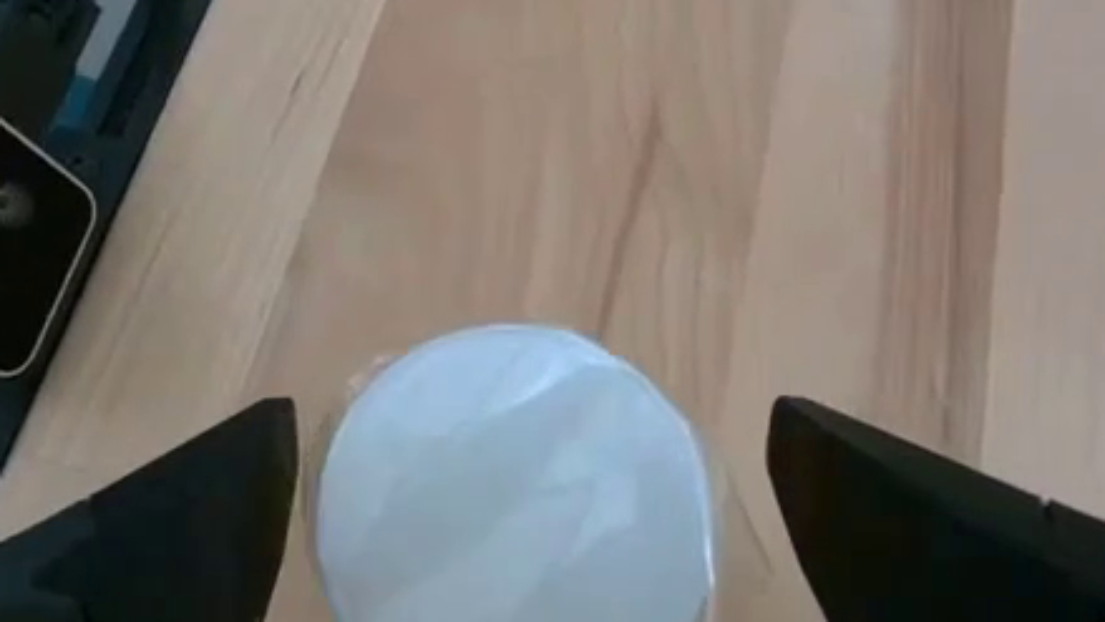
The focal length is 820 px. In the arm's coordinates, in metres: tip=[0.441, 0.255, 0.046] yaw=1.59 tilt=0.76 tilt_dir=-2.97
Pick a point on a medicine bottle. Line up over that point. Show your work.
Medicine bottle: at (519, 492)
Going straight down, the gripper lands at: (531, 423)
Error right in the image ≈ -0.001 m
Error up in the image ≈ -0.011 m
Image right, in the arm's axes = (cos(yaw), sin(yaw)) = (cos(1.59), sin(1.59)) = (-0.019, 1.000)
Image up, in the arm's axes = (-sin(yaw), cos(yaw)) = (-1.000, -0.019)
Move = error right × image right + error up × image up = -0.001 × (-0.019, 1.000) + (-0.011) × (-1.000, -0.019) = (0.011, -0.001) m
New position = tip + move = (0.441, 0.255) + (0.011, -0.001) = (0.452, 0.254) m
Length of the move = √(0.011² + (-0.001)²) = 0.011 m
Already lined up (within 0.02 m)? 0.011 < 0.02, so yes
